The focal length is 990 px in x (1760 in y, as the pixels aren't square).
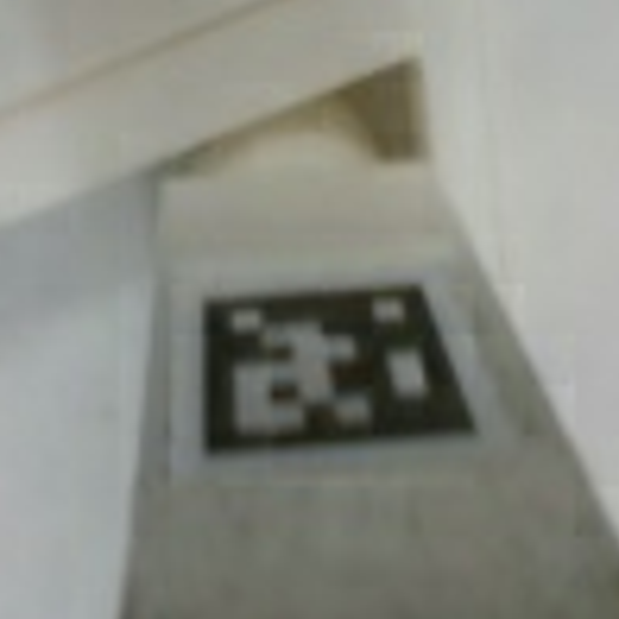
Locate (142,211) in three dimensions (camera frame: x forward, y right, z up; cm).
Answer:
(13.9, -2.3, 0.8)

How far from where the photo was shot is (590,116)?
0.366ft

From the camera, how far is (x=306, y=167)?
0.112 m

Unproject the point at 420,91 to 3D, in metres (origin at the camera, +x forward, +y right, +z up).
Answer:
(0.110, 0.012, 0.014)

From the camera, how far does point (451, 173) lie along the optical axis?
0.367 ft

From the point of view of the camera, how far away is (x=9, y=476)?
0.146 metres

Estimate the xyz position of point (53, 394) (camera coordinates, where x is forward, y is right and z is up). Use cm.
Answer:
(14.4, -3.7, -0.7)

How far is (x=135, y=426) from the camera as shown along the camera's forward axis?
0.475ft

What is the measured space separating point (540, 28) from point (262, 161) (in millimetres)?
32

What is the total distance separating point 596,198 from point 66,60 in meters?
0.060

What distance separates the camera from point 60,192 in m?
0.112

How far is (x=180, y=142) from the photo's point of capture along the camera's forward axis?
11.1 cm

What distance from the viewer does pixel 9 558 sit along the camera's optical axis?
0.486 ft

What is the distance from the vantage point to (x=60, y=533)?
148 millimetres
